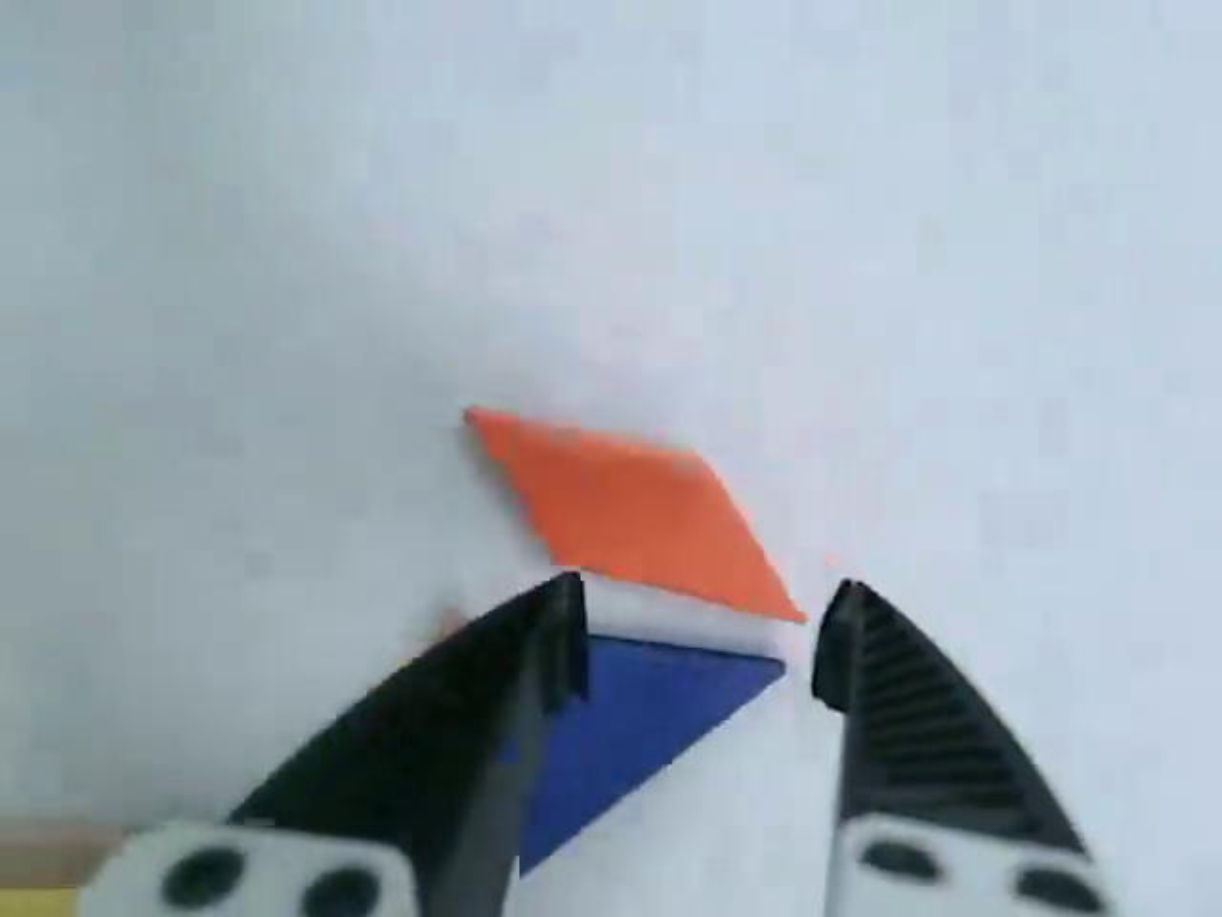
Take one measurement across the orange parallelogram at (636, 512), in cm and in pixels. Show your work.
Real span: about 3.0 cm
Edges: (620, 579), (653, 445)
Apparent span = sqrt((653 - 620)^2 + (579 - 445)^2) = 138 px
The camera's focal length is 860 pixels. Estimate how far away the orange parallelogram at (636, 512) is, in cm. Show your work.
Depth = focal length * real span / apparent span = 860 * 3.0 / 138 = 18.7 cm
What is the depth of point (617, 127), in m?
0.179
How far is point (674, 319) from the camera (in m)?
0.182
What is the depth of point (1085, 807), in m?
0.185
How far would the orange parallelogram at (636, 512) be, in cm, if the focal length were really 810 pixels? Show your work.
Depth = focal length * real span / apparent span = 810 * 3.0 / 138 = 17.6 cm
